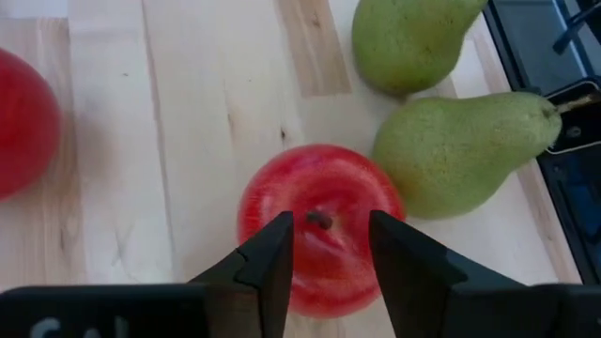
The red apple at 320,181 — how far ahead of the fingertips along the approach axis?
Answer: 17mm
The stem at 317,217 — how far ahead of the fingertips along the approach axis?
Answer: 10mm
